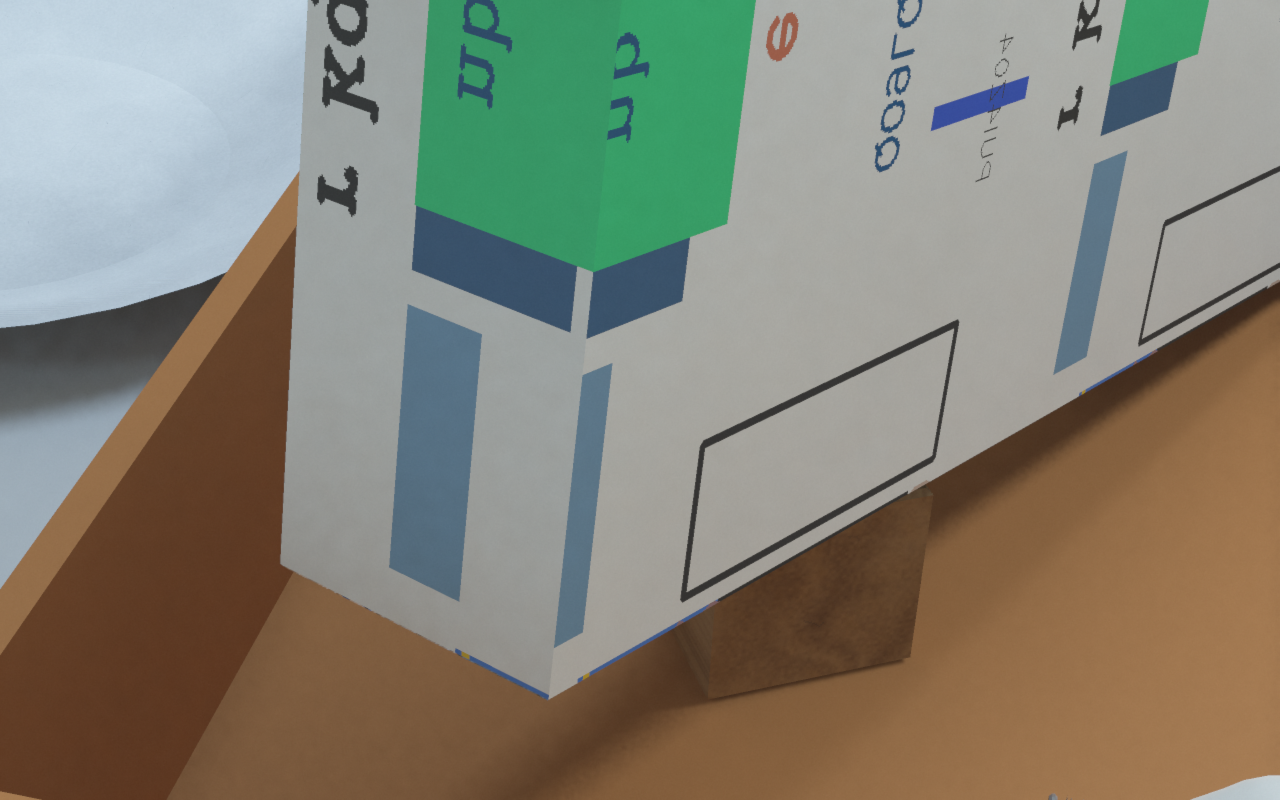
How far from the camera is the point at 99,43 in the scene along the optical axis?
62.3 cm

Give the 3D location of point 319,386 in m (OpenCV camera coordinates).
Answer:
(-0.046, -0.002, 0.333)

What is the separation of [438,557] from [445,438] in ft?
0.061

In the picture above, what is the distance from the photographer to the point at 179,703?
1.308 ft

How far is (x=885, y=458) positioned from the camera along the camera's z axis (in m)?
0.382

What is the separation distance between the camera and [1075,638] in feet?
1.458

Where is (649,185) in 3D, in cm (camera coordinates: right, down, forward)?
(0.1, -2.8, 29.9)

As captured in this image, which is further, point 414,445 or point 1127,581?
point 1127,581

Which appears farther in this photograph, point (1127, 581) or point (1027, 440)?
point (1027, 440)

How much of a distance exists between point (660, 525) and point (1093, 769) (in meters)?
0.125

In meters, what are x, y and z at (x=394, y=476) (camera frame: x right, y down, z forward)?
(-0.035, 0.011, 0.328)

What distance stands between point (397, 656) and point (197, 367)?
79 mm

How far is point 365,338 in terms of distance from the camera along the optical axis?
1.064 ft

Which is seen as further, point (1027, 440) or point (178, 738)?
point (1027, 440)

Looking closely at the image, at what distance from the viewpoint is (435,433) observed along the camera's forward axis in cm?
32.1

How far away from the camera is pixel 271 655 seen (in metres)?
0.431

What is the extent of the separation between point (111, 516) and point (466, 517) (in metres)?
0.066

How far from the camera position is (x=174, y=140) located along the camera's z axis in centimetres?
58.5

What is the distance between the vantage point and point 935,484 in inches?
18.99

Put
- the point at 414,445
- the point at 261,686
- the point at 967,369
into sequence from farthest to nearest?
the point at 261,686
the point at 967,369
the point at 414,445

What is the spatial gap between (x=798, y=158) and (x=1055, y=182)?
3.48 inches

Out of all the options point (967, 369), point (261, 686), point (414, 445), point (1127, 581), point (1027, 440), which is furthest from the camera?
point (1027, 440)

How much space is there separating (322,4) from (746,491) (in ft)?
0.315
